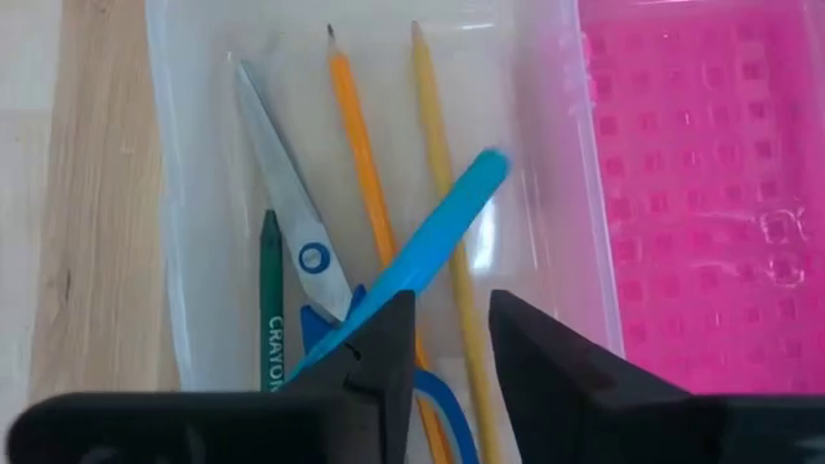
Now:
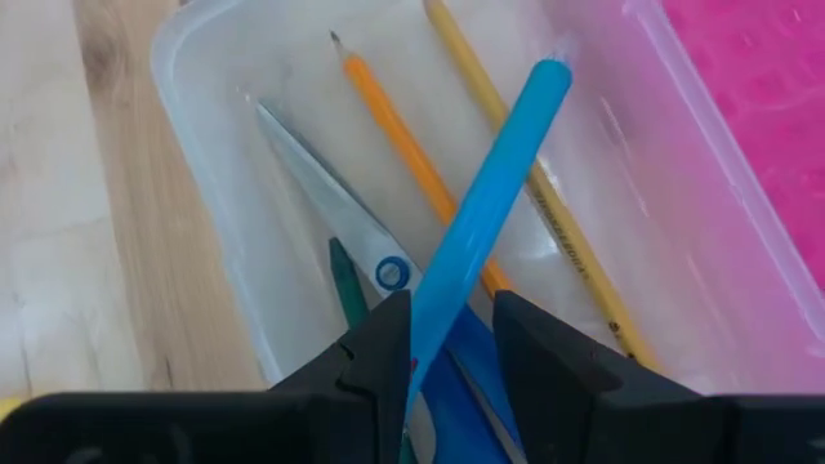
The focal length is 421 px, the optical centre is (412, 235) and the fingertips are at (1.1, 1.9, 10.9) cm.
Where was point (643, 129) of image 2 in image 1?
[555, 201]
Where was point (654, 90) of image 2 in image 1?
[571, 175]
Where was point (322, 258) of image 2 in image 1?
[254, 222]
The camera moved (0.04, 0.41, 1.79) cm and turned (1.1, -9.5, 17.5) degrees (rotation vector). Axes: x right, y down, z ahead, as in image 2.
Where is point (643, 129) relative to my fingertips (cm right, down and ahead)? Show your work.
Match in image 1: (555, 201)
Lens distortion: small
With the camera's turn undone = (555, 201) rotated by (-1.1, 9.5, -17.5) degrees = (619, 152)
Disparity in x = 619 - 643 = -24 px
Pixels from centre = 619 - 412 = 207 px
Depth = (focal length · move right - pixels from centre · move ahead) / disparity = (421 · 0.04 - 207 · 1.79) / (-24) = (16.84 - 370.53) / (-24) = -353.69 / (-24) = 14.7 cm
Right of the camera = (x - centre x) · depth / focal length = (643 - 412) · 14.7 / 421 = 8.1 cm
Down from the camera = (y - centre y) · depth / focal length = (129 - 235) · 14.7 / 421 = -3.7 cm
From the fingertips = (right, down, depth) - fingertips = (8.1, -3.7, 14.7) - (1.1, 1.9, 10.9) = (7.0, -5.6, 3.8) cm
Between the fingers? no
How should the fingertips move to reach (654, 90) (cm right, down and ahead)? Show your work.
Match in image 1: (571, 175)
Lens distortion: small
With the camera's turn undone = (571, 175) rotated by (-1.1, 9.5, -17.5) degrees = (628, 119)
Disparity in y = 119 - 90 = 29 px
Pixels from centre = 119 - 235 = -116 px
Depth = (focal length · move down - pixels from centre · move ahead) / disparity = (421 · 0.41 - (-116) · 1.79) / 29 = (172.61 - (-207.64)) / 29 = 380.25 / 29 = 13.1 cm
Right of the camera = (x - centre x) · depth / focal length = (654 - 412) · 13.1 / 421 = 7.5 cm
Down from the camera = (y - centre y) · depth / focal length = (90 - 235) · 13.1 / 421 = -4.5 cm
From the fingertips = (right, down, depth) - fingertips = (7.5, -4.5, 13.1) - (1.1, 1.9, 10.9) = (6.4, -6.4, 2.2) cm
Between the fingers? no
